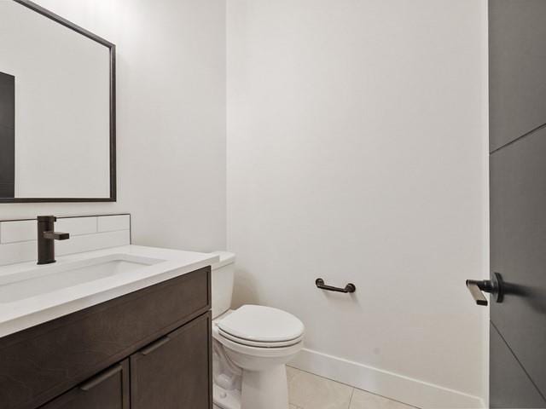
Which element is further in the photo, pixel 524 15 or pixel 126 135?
pixel 126 135

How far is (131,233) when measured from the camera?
1.28 metres

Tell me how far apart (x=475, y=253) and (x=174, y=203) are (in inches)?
62.0

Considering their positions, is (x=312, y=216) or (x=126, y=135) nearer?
(x=126, y=135)

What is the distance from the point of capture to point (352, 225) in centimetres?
156

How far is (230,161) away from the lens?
195 centimetres

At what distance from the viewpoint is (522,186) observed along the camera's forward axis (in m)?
0.47

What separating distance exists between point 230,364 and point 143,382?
742mm

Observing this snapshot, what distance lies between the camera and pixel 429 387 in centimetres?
138

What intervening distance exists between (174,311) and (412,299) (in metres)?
1.22

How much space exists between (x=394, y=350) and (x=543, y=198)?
139 centimetres

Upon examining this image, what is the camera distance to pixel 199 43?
1.71 metres

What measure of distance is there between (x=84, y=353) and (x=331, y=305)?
1.33 meters

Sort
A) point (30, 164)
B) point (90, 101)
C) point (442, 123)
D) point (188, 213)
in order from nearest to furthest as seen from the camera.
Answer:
point (30, 164), point (90, 101), point (442, 123), point (188, 213)

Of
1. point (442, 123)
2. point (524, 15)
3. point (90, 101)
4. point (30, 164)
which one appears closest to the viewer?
point (524, 15)

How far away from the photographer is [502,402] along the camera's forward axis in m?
0.62

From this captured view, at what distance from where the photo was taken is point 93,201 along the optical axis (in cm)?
113

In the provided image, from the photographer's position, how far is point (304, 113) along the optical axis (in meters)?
1.67

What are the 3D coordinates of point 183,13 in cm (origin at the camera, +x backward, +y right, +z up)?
(-159, -53, 114)

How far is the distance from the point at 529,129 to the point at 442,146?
3.36ft

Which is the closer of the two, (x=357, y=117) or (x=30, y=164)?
(x=30, y=164)

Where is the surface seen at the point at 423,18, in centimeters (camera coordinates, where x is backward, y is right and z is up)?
(-137, 77, 96)

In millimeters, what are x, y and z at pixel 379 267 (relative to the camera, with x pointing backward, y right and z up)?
(-1496, 595, -351)
